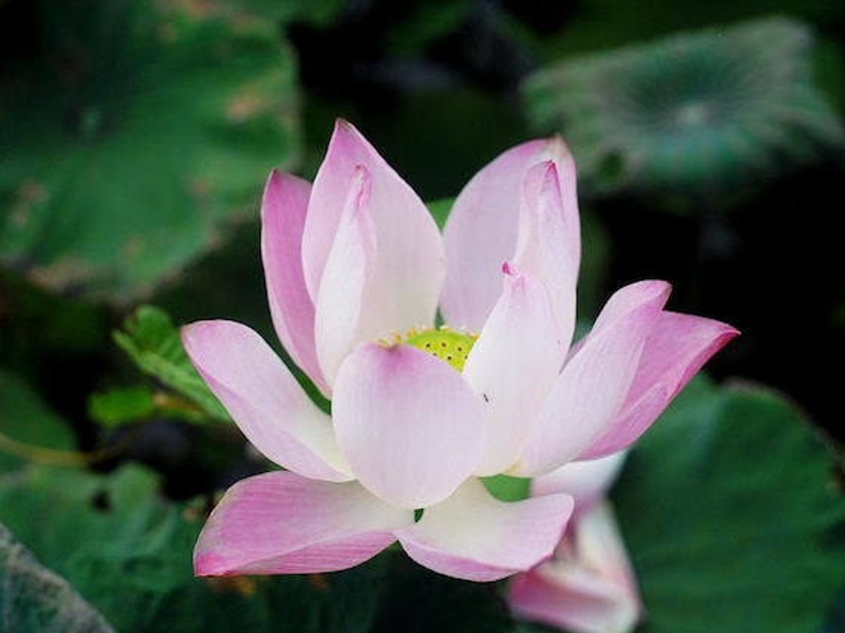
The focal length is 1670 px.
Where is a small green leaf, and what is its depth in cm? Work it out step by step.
Location: (166, 357)
Edges: (129, 316), (223, 421)
Apparent span = sqrt((223 - 129)^2 + (421 - 316)^2) = 141 px
Physical span: about 5.6 cm
Distance = focal length * physical span / apparent span = 1670 * 5.6 / 141 = 66.3 cm
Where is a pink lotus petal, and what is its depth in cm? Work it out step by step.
Location: (288, 270)
Edges: (275, 170), (325, 395)
Apparent span = sqrt((325 - 275)^2 + (395 - 170)^2) = 230 px
Physical span: about 8.7 cm
Distance = focal length * physical span / apparent span = 1670 * 8.7 / 230 = 63.2 cm
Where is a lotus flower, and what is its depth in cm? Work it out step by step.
Location: (428, 372)
Edges: (196, 545), (656, 281)
Apparent span = sqrt((656 - 196)^2 + (545 - 281)^2) = 530 px
Physical span: about 19.0 cm
Distance = focal length * physical span / apparent span = 1670 * 19.0 / 530 = 59.9 cm
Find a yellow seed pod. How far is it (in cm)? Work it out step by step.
Location: (443, 345)
Edges: (408, 337), (469, 351)
Apparent span = sqrt((469 - 408)^2 + (351 - 337)^2) = 63 px
Physical span: about 2.5 cm
Distance = focal length * physical span / apparent span = 1670 * 2.5 / 63 = 66.3 cm
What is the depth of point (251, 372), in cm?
60.5
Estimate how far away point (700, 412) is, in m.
0.987
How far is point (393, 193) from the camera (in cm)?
64.0
